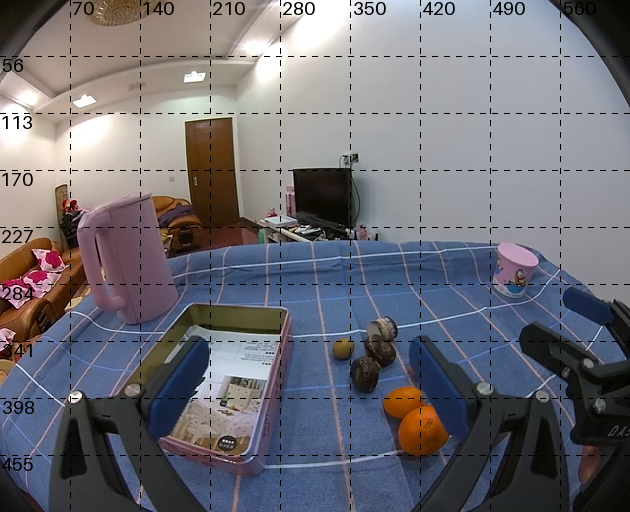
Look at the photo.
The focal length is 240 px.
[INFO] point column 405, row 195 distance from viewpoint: 136.5 centimetres
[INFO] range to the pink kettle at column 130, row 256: 31.5 centimetres
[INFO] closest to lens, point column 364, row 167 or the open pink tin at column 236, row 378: the open pink tin at column 236, row 378
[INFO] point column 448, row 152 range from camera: 100.5 centimetres
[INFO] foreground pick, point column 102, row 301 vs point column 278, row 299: point column 102, row 301
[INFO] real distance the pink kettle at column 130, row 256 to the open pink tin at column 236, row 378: 26.3 centimetres
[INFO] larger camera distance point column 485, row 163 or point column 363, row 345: point column 485, row 163
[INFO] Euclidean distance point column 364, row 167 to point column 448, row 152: 68.7 centimetres
